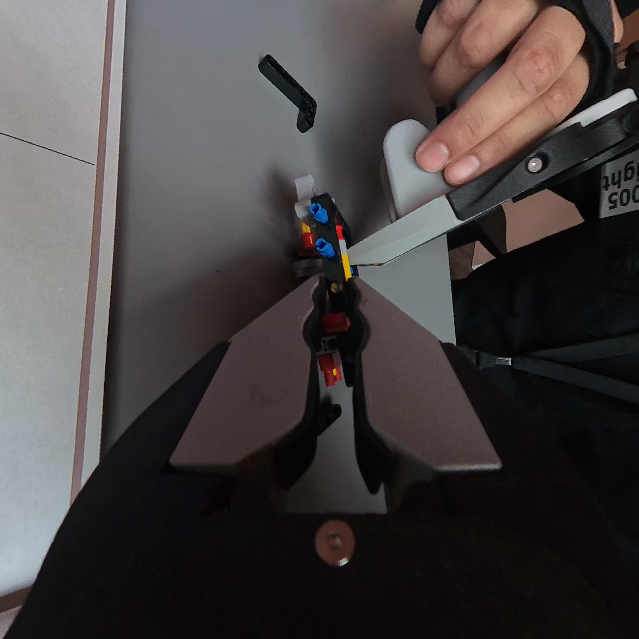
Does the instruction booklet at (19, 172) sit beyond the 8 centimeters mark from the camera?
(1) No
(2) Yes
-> 2
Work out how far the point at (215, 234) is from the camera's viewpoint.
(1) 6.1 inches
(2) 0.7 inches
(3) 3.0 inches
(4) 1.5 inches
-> 1
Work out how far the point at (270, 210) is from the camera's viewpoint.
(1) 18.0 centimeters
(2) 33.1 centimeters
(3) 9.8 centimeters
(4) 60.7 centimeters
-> 1
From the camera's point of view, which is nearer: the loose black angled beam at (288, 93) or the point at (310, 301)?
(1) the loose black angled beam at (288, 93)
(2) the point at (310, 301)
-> 2
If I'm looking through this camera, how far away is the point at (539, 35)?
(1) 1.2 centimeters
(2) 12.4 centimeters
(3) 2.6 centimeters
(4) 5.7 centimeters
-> 2
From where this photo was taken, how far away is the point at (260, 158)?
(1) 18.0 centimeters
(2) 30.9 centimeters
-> 1
